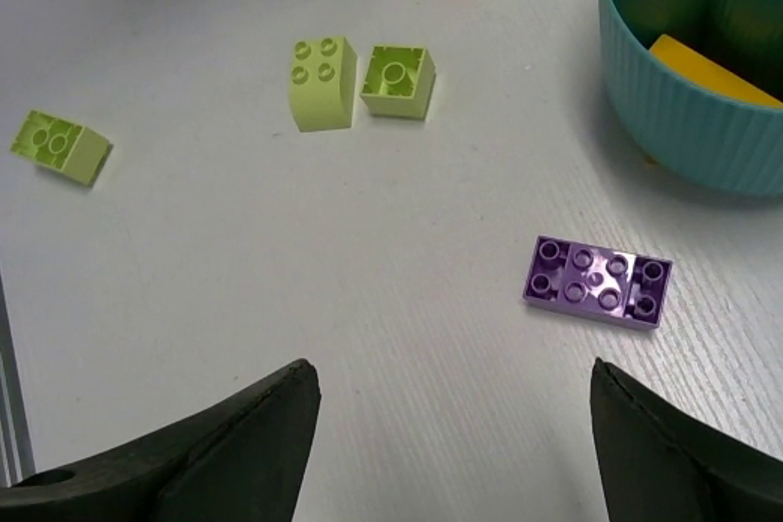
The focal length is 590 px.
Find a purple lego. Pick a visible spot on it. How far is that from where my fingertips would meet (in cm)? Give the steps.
Where the fingertips would meet: pixel (453, 375), depth ≈ 14.9 cm
Purple lego: pixel (576, 279), depth ≈ 27.3 cm
Forward = object depth − fingertip depth = 27.3 − 14.9 = 12.4 cm
Right of the fingertips ≈ 5.2 cm
Down from the fingertips ≈ -3.1 cm
Distance = √(forward² + right² + down²) = √(12.4² + 5.2² + (-3.1)²) = 13.8 cm
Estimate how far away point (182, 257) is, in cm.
34.5
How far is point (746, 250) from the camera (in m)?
0.28
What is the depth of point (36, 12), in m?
0.42
